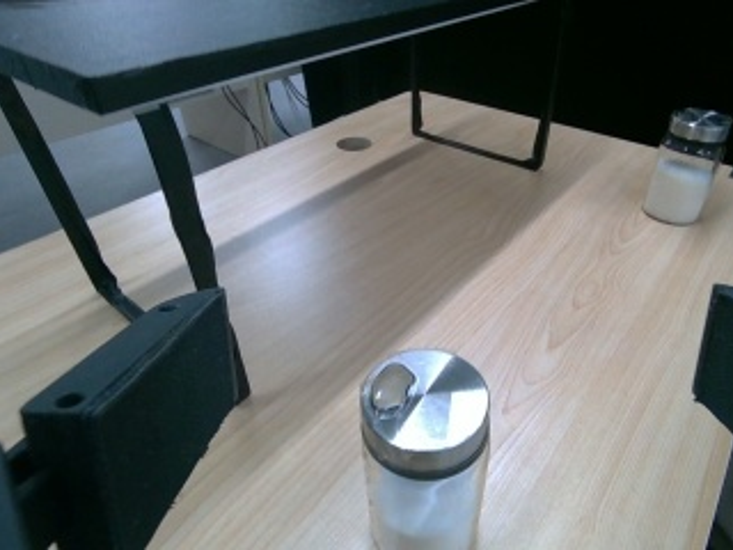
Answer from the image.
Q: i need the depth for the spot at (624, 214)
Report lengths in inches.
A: About 22.7 in
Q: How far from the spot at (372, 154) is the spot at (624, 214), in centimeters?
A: About 36.7 cm
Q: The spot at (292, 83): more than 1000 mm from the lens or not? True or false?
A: True
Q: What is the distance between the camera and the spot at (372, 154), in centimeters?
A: About 75.5 cm
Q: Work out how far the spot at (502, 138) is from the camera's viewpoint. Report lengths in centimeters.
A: About 78.2 cm
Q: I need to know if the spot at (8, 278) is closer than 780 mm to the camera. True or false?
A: True
